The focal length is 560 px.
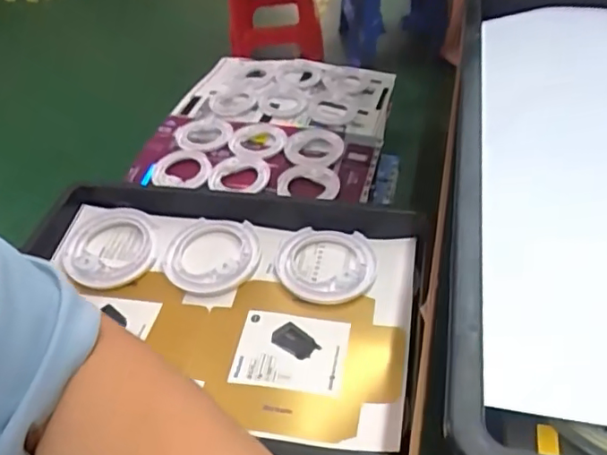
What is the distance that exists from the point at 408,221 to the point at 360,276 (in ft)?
0.336

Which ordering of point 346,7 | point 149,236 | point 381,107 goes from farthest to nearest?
point 346,7
point 381,107
point 149,236

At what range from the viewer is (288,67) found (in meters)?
1.587

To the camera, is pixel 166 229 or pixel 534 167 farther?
pixel 166 229

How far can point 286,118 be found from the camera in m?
1.447

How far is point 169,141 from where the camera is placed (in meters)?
1.327

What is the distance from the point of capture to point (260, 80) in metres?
1.557

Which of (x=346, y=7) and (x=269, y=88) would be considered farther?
(x=346, y=7)

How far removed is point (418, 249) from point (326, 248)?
12.8cm

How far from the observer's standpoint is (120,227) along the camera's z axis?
0.831 meters

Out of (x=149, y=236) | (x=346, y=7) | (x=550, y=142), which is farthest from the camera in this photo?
(x=346, y=7)

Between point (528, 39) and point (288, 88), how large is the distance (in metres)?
0.995

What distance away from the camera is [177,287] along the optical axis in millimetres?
735

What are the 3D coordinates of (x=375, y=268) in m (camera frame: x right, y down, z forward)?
(0.096, 0.054, 0.744)

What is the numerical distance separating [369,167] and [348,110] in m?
0.288

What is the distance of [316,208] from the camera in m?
0.775

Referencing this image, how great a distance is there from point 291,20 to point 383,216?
1.566 metres

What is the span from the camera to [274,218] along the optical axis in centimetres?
80.6

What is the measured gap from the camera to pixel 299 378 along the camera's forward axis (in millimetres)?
637

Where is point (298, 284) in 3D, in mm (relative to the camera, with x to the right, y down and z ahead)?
(-6, 74, 731)

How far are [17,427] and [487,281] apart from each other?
0.633 metres

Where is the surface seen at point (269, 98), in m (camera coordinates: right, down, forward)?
(-0.090, -0.343, 1.489)

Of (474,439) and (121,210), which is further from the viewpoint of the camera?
(121,210)
